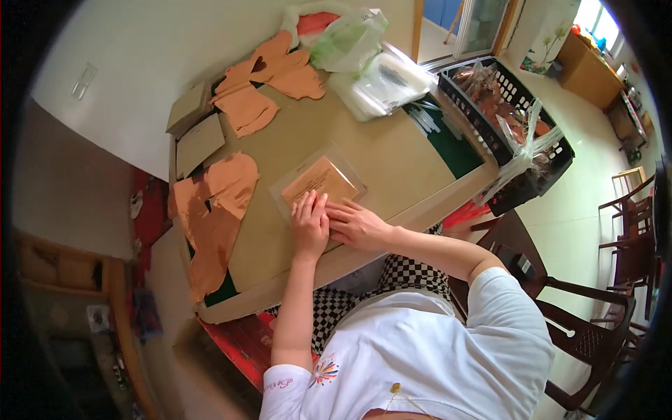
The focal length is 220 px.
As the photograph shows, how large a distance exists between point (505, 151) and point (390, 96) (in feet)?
1.100

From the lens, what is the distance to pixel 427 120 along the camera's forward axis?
504 millimetres

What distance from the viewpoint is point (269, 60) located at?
688mm

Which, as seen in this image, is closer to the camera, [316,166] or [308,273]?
[308,273]

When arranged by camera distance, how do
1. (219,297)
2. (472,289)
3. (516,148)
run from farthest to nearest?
(219,297) > (516,148) > (472,289)

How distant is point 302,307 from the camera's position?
385 mm

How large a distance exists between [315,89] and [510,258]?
99.0cm

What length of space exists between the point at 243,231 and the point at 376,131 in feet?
1.343

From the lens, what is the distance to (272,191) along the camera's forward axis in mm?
507

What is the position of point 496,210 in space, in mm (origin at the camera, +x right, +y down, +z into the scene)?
(526, 9, 596)

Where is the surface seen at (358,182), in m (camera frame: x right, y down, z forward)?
(0.036, -0.058, 0.475)

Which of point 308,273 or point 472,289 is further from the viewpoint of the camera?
point 308,273

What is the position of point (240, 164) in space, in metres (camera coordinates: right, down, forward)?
(-0.280, -0.123, 0.543)

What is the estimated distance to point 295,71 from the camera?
618mm

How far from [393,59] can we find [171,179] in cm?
87.0

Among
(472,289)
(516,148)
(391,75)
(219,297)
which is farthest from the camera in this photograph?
(391,75)

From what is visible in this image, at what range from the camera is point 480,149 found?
18.16 inches

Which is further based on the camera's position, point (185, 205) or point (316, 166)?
point (185, 205)

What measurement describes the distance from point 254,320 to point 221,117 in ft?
2.388

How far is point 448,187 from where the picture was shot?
0.447 meters

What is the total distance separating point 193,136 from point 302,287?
0.627m

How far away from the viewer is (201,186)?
553 mm

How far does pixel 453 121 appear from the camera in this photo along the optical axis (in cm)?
48.6
